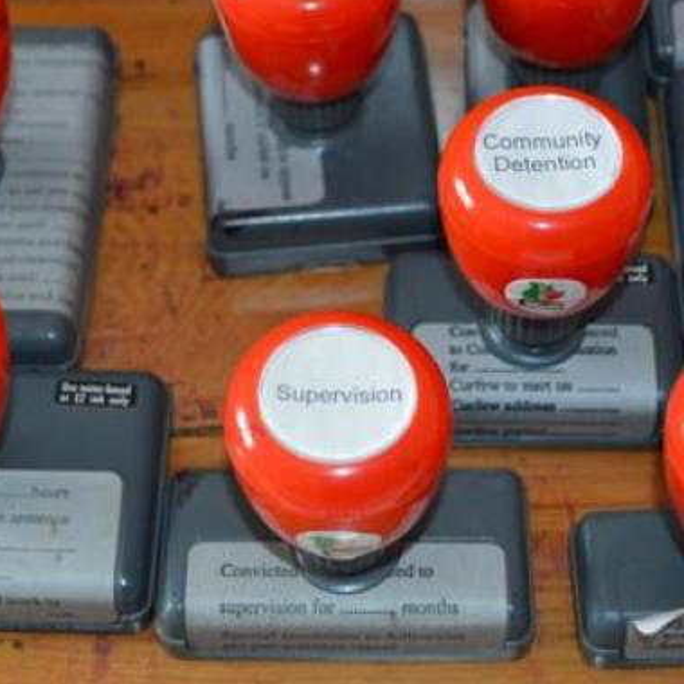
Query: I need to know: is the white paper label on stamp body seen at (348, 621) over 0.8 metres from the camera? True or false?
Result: false
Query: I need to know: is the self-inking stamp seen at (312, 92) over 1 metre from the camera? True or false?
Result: false
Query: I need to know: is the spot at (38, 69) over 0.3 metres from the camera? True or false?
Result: true
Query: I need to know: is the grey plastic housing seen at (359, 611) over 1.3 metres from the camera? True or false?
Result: false
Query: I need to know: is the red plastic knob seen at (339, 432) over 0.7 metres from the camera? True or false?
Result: false
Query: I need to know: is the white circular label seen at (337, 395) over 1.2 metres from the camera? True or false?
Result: false
